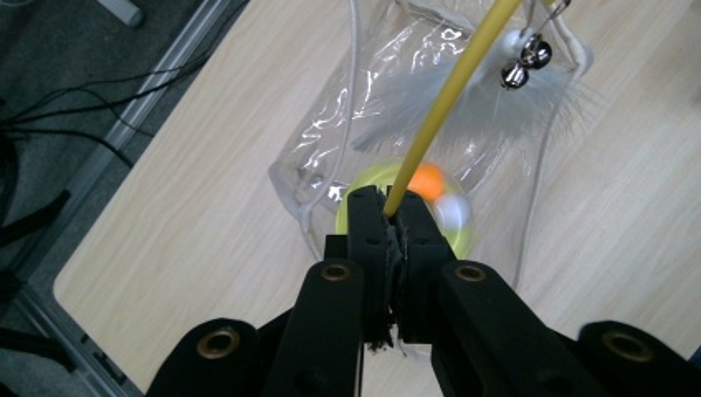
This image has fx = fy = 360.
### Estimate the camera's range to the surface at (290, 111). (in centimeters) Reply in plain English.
42.4 centimetres, roughly.

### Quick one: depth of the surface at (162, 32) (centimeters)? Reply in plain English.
Roughly 121.0 centimetres.

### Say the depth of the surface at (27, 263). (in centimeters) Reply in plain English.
Close to 125.3 centimetres.

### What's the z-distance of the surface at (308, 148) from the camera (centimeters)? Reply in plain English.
Estimated at 41.5 centimetres.

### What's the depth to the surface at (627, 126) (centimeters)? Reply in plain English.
Looks like 36.4 centimetres.

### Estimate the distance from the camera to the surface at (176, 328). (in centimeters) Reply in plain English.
43.4 centimetres from the camera.

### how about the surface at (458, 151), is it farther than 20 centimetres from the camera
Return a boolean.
True

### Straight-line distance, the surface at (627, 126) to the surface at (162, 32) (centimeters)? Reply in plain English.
Roughly 134.4 centimetres in a straight line.

